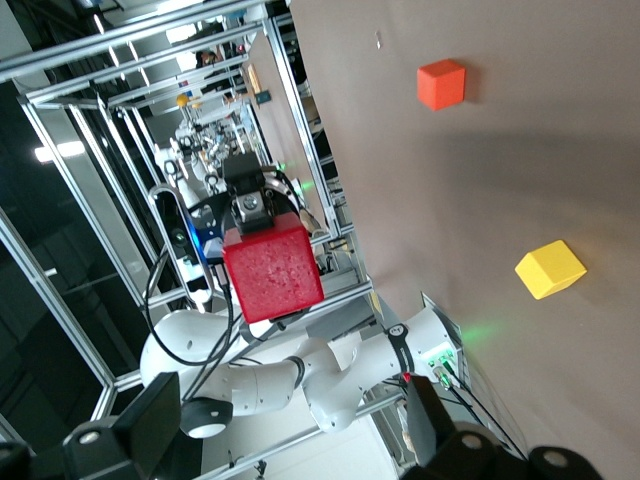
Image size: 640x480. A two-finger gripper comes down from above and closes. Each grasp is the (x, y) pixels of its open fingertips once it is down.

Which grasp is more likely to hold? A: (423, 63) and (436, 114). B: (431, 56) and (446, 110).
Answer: B

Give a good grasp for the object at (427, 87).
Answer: [[433, 55], [454, 109]]

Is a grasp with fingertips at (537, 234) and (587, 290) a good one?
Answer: Yes

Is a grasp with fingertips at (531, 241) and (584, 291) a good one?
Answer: Yes

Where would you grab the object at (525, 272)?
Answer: [[535, 245], [573, 293]]

